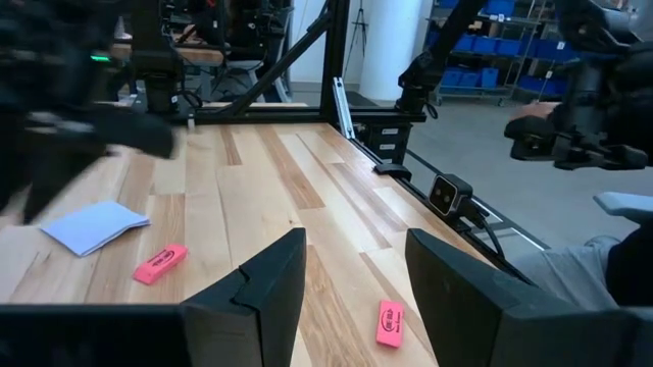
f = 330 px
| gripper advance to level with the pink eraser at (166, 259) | 17.3 centimetres |
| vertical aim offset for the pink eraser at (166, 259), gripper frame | 11.6 centimetres down |
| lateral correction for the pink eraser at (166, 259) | 16.4 centimetres left |
